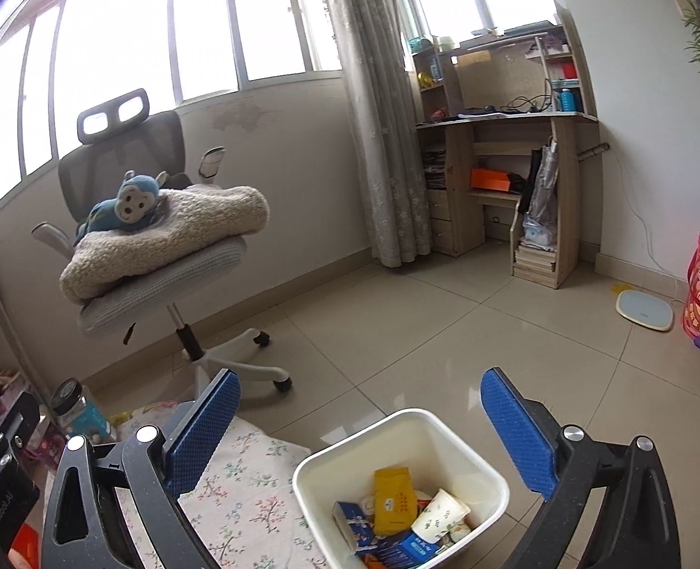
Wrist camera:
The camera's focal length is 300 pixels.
Q1. What's the camera depth reading for the white trash bin @ (487, 471) in cm? No need to be exact.
A1. 28

Q2. In three-dimensional space, how far apart are the yellow packet @ (393, 500) and the white trash bin @ (487, 471) in cm? No need to be exact.
A2. 20

Q3. Pixel (349, 396) or the white paper cup @ (440, 509), farther from camera?
A3. pixel (349, 396)

